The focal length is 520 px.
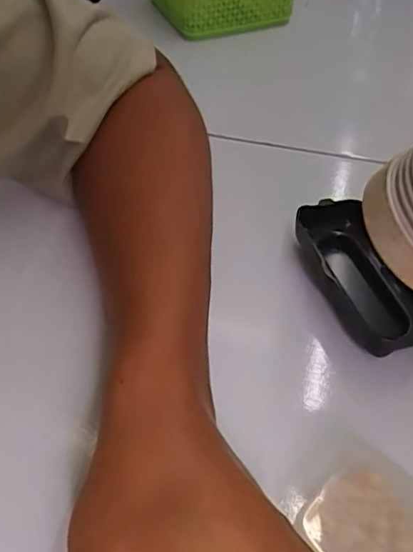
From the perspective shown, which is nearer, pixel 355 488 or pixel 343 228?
pixel 355 488

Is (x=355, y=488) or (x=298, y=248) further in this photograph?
(x=298, y=248)

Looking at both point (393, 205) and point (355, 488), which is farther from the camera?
point (355, 488)

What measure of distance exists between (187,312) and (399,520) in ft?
0.430

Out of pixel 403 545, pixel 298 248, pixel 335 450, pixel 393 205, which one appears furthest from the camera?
pixel 298 248

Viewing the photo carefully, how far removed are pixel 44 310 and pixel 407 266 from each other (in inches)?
8.67

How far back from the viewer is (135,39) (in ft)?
1.079

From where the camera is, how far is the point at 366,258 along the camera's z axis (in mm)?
337

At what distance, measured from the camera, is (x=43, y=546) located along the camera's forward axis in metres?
0.224

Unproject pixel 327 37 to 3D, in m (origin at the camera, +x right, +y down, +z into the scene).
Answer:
(0.192, -0.381, 0.850)

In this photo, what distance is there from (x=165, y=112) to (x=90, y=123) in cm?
4.6

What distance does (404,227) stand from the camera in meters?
0.186

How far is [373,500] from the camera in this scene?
236 mm

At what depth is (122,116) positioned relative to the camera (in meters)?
0.301

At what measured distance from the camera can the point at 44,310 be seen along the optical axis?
0.322m

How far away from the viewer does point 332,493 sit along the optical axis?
0.240 m

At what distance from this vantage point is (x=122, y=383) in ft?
0.683

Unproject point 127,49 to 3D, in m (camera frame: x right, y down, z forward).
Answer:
(-0.049, -0.138, 0.317)

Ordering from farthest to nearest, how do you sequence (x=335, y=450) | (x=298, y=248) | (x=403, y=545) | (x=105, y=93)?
(x=298, y=248)
(x=105, y=93)
(x=335, y=450)
(x=403, y=545)

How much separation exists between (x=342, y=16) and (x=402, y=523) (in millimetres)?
734

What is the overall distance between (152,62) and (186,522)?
270 millimetres

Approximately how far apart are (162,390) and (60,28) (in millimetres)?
200

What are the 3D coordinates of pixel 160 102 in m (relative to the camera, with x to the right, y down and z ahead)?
(-0.028, -0.106, 0.318)
